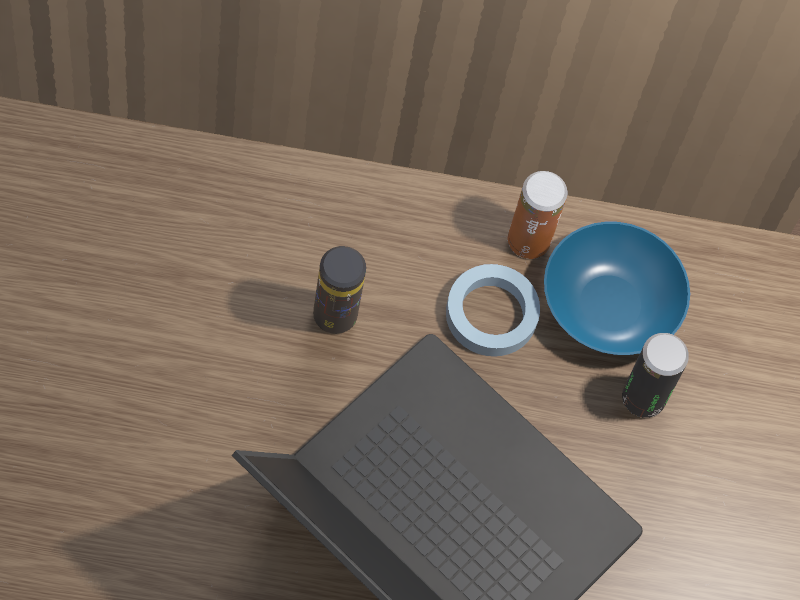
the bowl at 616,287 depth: 2.7 m.
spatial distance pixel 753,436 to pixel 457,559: 0.4 m.
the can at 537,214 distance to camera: 2.6 m.
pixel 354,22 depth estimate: 3.1 m.
